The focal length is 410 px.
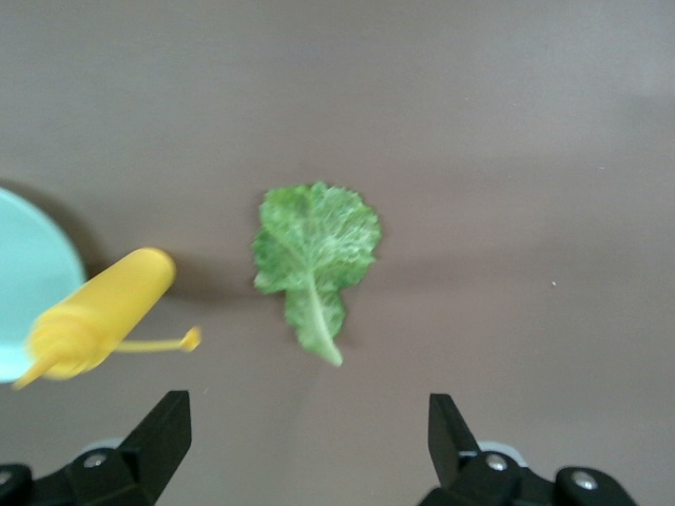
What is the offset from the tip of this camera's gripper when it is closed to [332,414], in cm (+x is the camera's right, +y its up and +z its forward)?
(0.2, -11.8, 28.8)

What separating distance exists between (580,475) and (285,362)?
35.7cm

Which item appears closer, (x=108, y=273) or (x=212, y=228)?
(x=108, y=273)

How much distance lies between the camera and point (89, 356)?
25.6 cm

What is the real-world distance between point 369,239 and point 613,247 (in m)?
0.244

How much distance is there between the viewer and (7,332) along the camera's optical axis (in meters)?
0.403

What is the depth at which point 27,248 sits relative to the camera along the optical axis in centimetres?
37.6

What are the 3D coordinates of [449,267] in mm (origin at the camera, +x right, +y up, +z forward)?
(108, -12, 401)

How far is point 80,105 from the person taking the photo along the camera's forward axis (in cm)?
34.4

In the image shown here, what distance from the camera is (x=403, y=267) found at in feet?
1.311

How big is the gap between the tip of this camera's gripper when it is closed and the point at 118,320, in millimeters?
188

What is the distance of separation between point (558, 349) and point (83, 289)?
0.448m

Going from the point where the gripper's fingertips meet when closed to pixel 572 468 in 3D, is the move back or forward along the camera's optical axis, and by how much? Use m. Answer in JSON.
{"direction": "back", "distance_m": 0.065}

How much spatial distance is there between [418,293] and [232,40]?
0.926ft

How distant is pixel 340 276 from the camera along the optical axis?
39.0cm

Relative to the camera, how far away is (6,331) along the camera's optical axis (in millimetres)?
403

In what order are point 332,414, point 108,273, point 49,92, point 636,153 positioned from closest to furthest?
1. point 108,273
2. point 49,92
3. point 636,153
4. point 332,414

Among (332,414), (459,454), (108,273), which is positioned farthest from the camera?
(332,414)

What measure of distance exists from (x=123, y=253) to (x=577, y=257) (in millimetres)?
441

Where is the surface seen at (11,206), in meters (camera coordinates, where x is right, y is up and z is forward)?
(-0.287, 0.043, 0.352)

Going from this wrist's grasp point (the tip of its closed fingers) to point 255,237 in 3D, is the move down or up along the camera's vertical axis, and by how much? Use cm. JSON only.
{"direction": "up", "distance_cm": 7.6}

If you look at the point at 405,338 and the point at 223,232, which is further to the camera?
the point at 405,338

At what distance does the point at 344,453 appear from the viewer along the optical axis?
18.47 inches

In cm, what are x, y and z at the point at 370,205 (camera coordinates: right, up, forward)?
(2.8, 4.6, 37.9)

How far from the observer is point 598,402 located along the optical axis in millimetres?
458

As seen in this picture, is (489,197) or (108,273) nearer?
(108,273)

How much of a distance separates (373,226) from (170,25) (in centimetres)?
23.7
